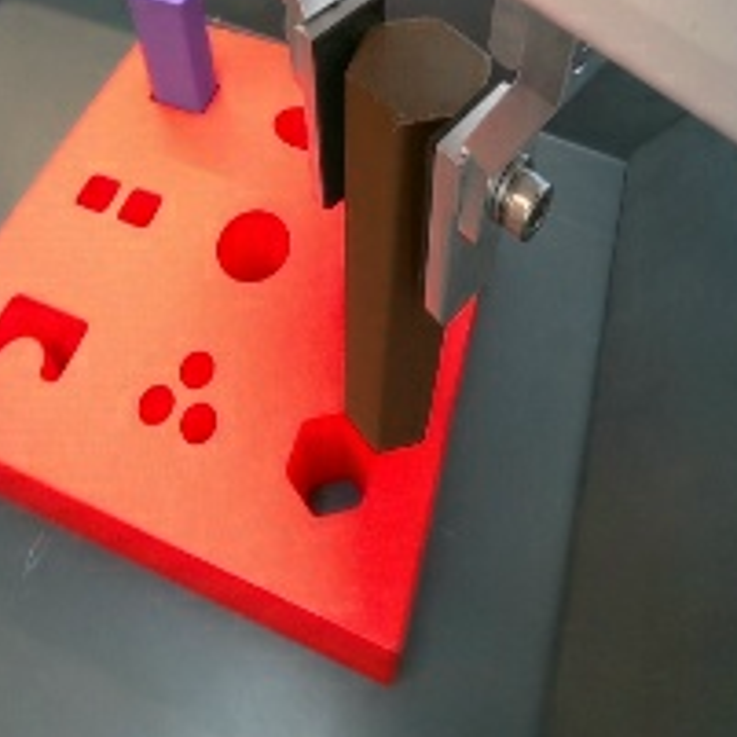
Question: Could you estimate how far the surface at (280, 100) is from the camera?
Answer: 32.4 cm

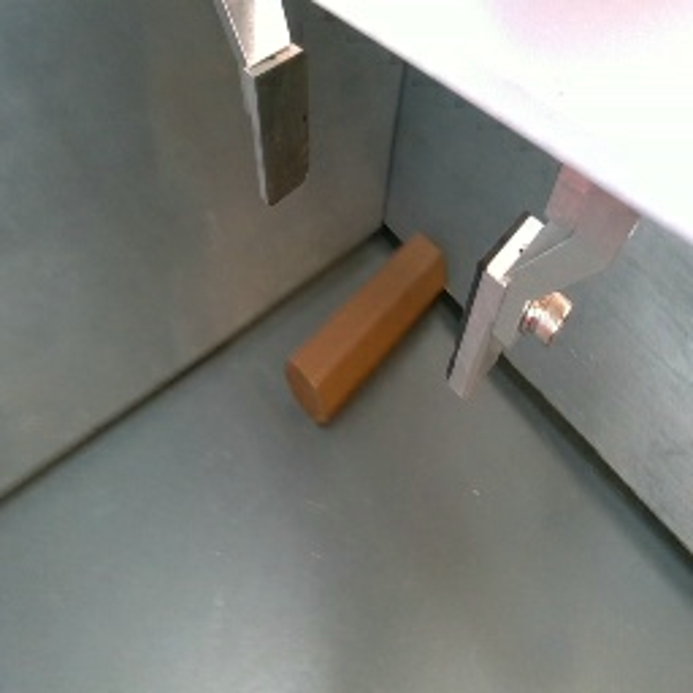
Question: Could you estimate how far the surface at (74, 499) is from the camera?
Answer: 20.1 cm

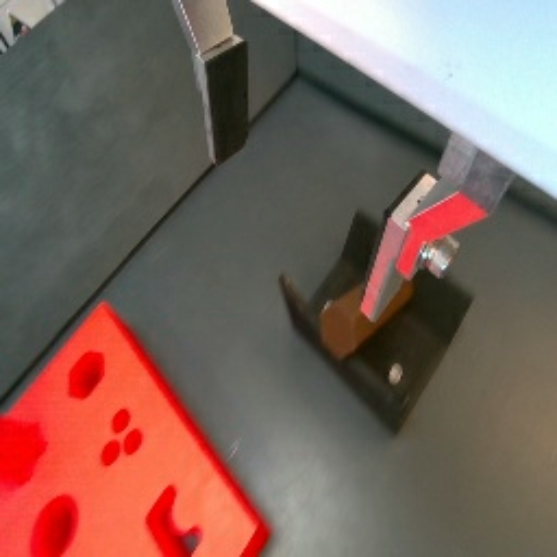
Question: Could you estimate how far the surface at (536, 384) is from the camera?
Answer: 27.7 cm

